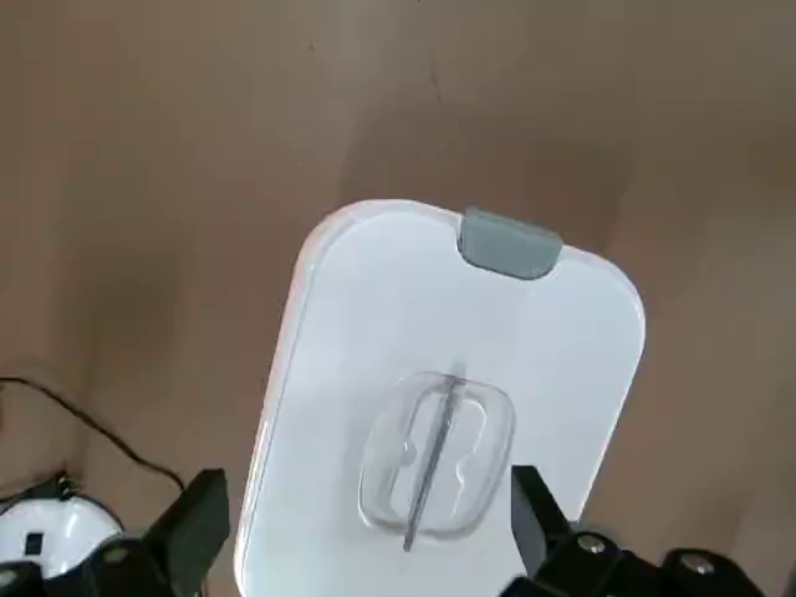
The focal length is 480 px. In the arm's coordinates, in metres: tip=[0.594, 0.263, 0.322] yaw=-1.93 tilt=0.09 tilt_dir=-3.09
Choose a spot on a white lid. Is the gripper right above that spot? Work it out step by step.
White lid: at (386, 311)
Spot straight below the gripper: (378, 337)
Error right in the picture: about 0.005 m
Error up in the picture: about 0.017 m
Picture right, in the arm's axes = (cos(yaw), sin(yaw)) = (cos(-1.93), sin(-1.93)) = (-0.352, -0.936)
Picture up, in the arm's axes = (-sin(yaw), cos(yaw)) = (0.936, -0.352)
Move = error right * picture right + error up * picture up = 0.005 * (-0.352, -0.936) + 0.017 * (0.936, -0.352) = (0.014, -0.011) m
New position = tip + move = (0.594, 0.263) + (0.014, -0.011) = (0.608, 0.252) m
Length of the move = sqrt(0.014^2 + (-0.011)^2) = 0.018 m
Lined up (within 0.02 m)? 0.018 < 0.02, so yes
